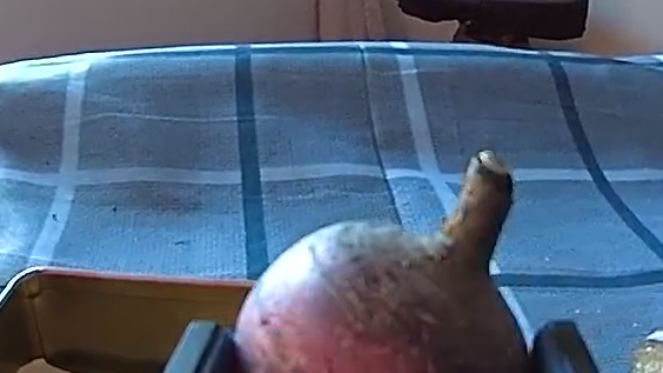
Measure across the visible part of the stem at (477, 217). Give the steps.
Actual size ≈ 1.7 cm
Opposite edges: (460, 261), (500, 159)
Size in the image = √((500 − 460)² + (261 − 159)²) = 110 px
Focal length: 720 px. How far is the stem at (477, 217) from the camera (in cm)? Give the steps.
Depth = focal length × actual size / size in the image = 720 × 1.7 / 110 = 11.1 cm
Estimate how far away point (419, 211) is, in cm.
37.5
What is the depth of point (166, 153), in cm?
39.3
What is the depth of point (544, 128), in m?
0.450
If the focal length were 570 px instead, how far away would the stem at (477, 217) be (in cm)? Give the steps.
Depth = focal length × actual size / size in the image = 570 × 1.7 / 110 = 8.8 cm
